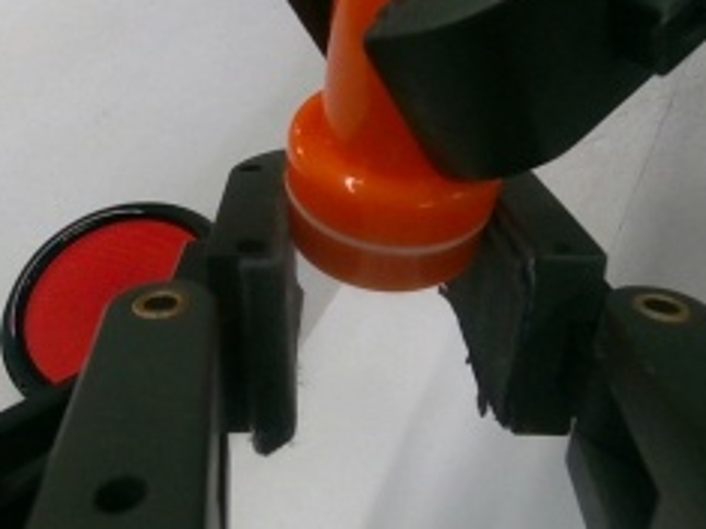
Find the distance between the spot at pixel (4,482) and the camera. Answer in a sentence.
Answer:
The spot at pixel (4,482) lies at roughly 6.5 cm from the camera.
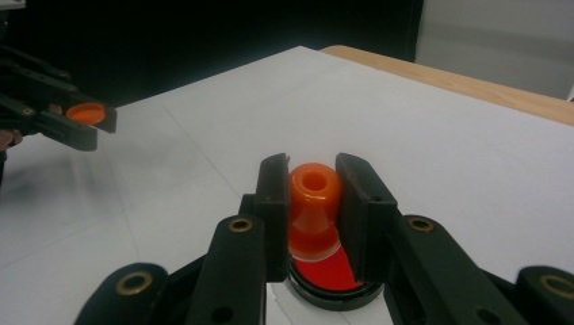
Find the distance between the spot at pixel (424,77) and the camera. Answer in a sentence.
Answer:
The spot at pixel (424,77) lies at roughly 44.3 cm from the camera.
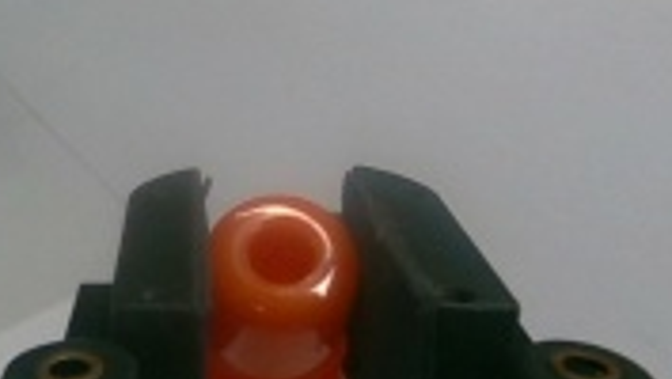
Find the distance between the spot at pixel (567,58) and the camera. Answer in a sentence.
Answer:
The spot at pixel (567,58) lies at roughly 37.2 cm from the camera.
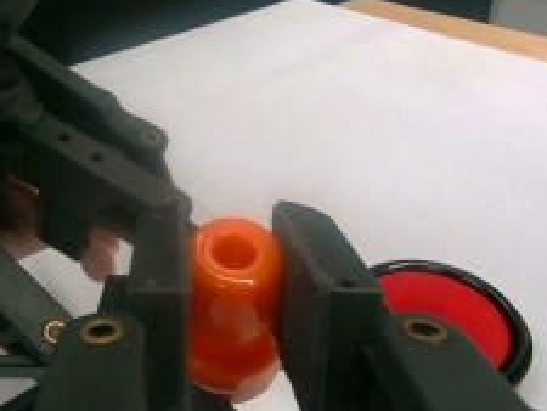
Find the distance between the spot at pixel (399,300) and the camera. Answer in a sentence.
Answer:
The spot at pixel (399,300) lies at roughly 21.9 cm from the camera.
